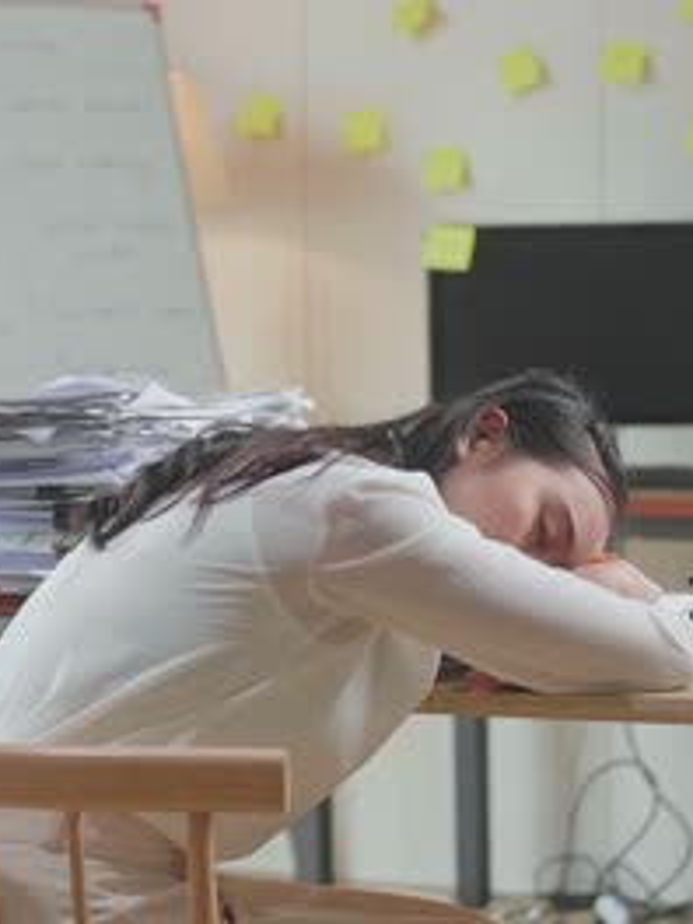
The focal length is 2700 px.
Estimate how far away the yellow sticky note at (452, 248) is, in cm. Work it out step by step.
Edge pixels: (422, 247), (476, 247)
Real size ≈ 9.1 cm
Size in pixels = 476 − 422 = 54 px
Distance from the camera = focal length × real size ÷ size in pixels = 2700 × 9.1 ÷ 54 = 455.0 cm
